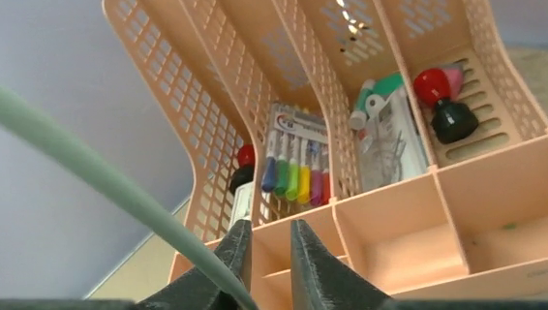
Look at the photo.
Quick check: how far is the surface at [291, 71] from the surface at [148, 95]? I need it in centimeters. Round it. Tell me briefly.
=> ~21 cm
Let me know the depth of the surface at [472, 19]. I need it in centimeters. Round it. Tell me briefly.
=> It's roughly 44 cm from the lens.
What distance is the surface at [461, 178] from the camera at? I need it in centimeters. Round it. Tell me briefly.
=> Approximately 31 cm.
I'd like to know which is nearer the camera: the surface at [148, 95] or the surface at [387, 92]. Tell me briefly.
=> The surface at [387, 92] is nearer.
Of the surface at [240, 139] and the surface at [257, 230], which one is farther from the camera? Tell me briefly.
=> That's the surface at [240, 139].
Let me know the depth of the surface at [291, 71]. I need it in centimeters. Round it. Tell me briefly.
=> Looks like 55 cm.
